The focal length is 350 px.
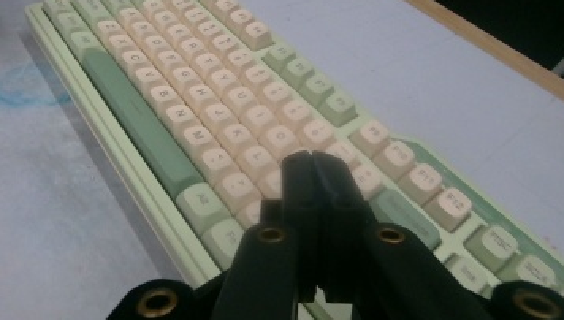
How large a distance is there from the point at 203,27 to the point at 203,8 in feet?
0.124

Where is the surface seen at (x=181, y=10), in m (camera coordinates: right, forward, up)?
(-0.073, 0.253, 0.109)

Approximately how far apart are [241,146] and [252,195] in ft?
0.103

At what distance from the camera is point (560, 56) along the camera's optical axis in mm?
1343

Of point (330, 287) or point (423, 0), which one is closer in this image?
point (330, 287)

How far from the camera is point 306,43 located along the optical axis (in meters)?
0.318

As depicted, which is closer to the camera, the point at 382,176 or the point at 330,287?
the point at 330,287

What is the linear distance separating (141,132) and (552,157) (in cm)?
30.9

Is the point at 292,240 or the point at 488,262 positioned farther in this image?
the point at 488,262

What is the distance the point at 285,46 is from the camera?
9.28 inches

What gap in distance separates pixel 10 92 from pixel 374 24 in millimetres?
323

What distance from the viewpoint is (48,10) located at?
0.779 feet

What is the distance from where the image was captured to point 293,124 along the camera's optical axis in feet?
0.649

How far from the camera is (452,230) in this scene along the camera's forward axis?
0.173 m

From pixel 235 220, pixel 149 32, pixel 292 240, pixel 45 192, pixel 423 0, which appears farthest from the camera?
pixel 423 0

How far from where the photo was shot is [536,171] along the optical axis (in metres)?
0.262

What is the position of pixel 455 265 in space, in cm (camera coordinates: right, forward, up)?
(7.9, 15.4, -4.8)

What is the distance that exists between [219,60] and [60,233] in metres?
0.134

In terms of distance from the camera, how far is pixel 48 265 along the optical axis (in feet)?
0.512

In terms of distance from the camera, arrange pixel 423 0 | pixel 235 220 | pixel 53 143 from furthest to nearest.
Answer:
pixel 423 0 > pixel 53 143 > pixel 235 220

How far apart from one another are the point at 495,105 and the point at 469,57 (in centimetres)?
7.5

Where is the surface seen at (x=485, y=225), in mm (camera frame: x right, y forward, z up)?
(106, 176, -34)

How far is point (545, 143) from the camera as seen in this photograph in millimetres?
288
